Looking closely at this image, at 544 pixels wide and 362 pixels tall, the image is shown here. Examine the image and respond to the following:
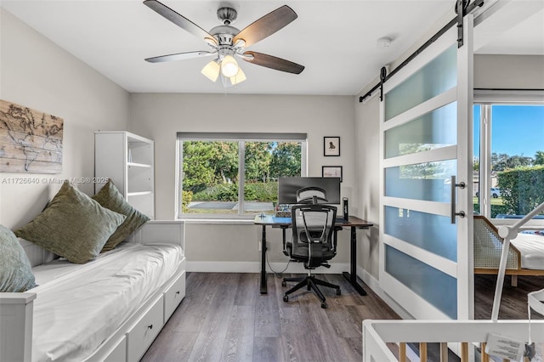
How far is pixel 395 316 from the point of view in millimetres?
2656

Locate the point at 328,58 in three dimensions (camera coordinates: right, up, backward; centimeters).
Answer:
(57, 124, -282)

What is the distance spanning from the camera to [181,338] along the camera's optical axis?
225 centimetres

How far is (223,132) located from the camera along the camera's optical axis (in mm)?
3982

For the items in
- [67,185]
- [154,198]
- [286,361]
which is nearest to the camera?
[286,361]

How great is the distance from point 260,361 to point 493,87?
143 inches

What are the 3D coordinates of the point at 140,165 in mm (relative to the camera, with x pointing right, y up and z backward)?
(-1665, 199, -3549)

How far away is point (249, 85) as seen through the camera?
362cm

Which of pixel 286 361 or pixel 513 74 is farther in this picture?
pixel 513 74

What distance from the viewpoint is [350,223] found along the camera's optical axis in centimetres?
321

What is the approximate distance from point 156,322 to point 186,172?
2.30 metres

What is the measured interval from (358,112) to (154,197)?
3.10 metres

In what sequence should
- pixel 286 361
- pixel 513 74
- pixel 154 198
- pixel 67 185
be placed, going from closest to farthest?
pixel 286 361
pixel 67 185
pixel 513 74
pixel 154 198

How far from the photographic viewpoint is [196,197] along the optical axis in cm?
411

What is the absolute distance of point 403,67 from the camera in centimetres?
259

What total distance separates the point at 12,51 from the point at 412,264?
3.65m

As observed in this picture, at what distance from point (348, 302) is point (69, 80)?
3604mm

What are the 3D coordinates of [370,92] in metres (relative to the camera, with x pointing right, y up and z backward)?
(1.16, 1.05, -3.31)

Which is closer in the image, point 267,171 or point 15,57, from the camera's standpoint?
point 15,57

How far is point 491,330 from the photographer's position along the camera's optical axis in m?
0.97

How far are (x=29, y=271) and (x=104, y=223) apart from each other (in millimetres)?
803

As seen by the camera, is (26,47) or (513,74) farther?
(513,74)

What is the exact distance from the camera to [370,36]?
239cm
